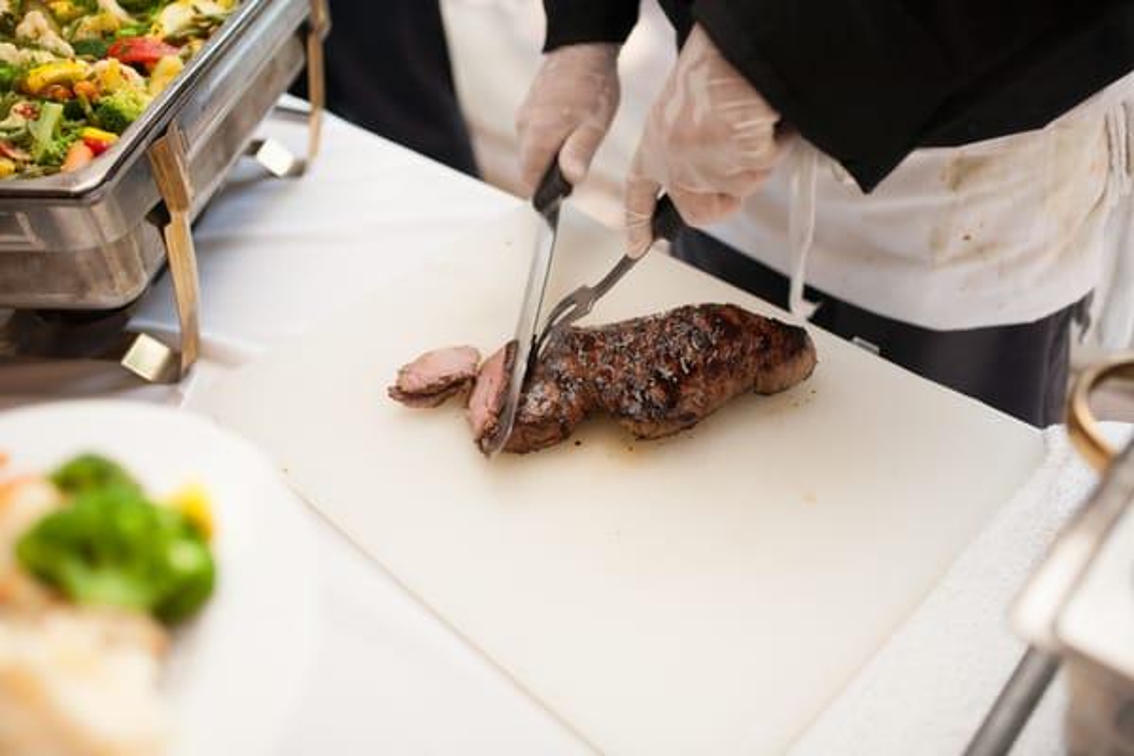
How far does the broccoli floret at (x=121, y=554) extend at its longest?
8.0 cm
What is the length of the seared steak at (x=628, y=373) at its widest or tallest, whichever is longer?
27.2 cm
How wide do my fingers need to spread to hold the white latex glove at (x=700, y=144)?
8.1 cm
